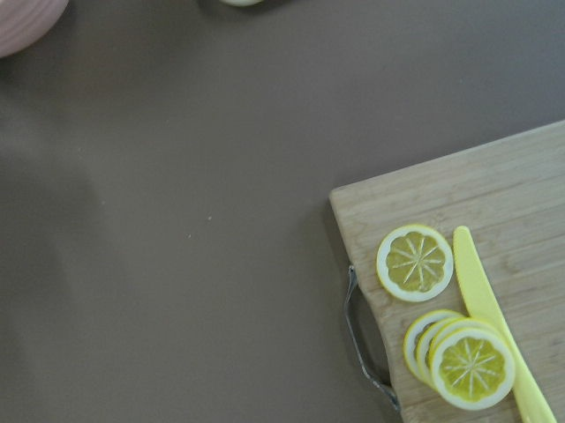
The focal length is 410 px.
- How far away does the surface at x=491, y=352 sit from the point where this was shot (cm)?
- 29.2 centimeters
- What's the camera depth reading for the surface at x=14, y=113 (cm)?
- 35.6 centimeters
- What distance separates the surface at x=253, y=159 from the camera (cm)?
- 34.5 centimeters
